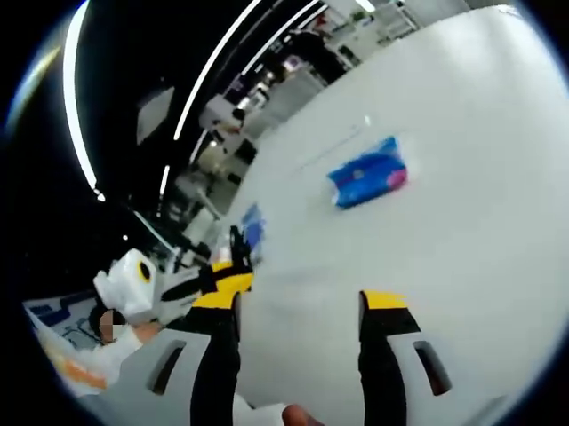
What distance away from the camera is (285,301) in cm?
27.9

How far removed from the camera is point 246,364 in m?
0.246

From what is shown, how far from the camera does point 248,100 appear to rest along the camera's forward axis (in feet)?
10.027

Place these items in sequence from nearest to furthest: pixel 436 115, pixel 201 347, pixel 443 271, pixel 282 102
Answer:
pixel 201 347, pixel 443 271, pixel 436 115, pixel 282 102

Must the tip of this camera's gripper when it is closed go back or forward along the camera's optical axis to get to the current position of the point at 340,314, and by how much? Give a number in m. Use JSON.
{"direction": "forward", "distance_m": 0.069}

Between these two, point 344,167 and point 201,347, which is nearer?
point 201,347

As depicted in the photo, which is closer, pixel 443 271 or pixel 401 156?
pixel 443 271

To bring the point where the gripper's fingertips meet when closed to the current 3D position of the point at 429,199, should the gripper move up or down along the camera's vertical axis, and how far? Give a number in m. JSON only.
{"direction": "up", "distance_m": 0.065}

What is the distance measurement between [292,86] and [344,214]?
0.982 m

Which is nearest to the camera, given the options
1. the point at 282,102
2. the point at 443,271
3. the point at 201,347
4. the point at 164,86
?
the point at 201,347

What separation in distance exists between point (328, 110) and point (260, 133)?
2.163 m

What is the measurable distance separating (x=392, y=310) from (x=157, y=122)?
387.2 cm

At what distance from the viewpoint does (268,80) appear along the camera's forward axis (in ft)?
9.297

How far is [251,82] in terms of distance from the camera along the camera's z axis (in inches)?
112.96

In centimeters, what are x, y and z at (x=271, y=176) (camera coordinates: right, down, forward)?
(-8.6, -11.1, 66.7)

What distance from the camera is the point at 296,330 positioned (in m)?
0.227

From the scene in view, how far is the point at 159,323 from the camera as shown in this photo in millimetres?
143

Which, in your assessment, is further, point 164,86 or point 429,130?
point 164,86

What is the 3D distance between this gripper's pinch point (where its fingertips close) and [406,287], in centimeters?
11.0

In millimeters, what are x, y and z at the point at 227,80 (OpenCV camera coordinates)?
(-1440, -2674, 3123)

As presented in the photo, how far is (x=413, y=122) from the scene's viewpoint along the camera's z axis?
0.260 m

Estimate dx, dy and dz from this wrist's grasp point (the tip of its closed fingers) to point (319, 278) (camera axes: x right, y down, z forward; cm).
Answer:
(2.3, 4.7, 12.9)

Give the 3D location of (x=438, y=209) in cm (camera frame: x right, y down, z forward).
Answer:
(16.3, 0.2, 17.0)

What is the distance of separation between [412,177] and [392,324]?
21.4 centimetres

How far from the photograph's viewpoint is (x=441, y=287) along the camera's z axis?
0.127 metres

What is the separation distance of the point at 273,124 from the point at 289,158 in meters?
0.647

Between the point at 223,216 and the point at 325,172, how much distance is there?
58.91 inches
